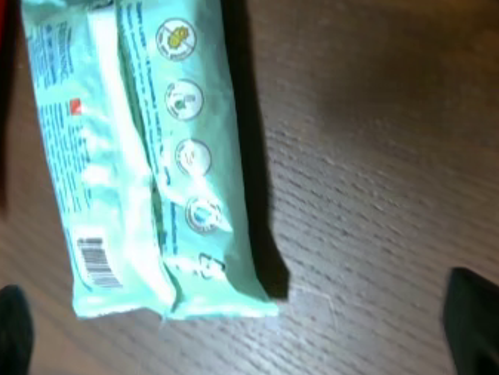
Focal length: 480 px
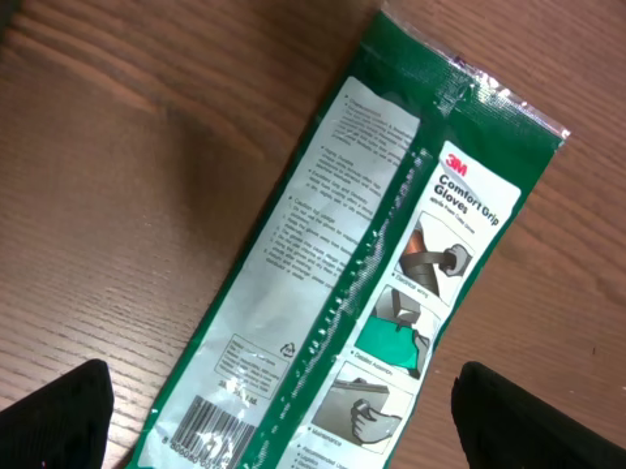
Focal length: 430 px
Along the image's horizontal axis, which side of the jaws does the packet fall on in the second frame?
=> right
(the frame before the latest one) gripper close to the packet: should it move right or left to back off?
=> right
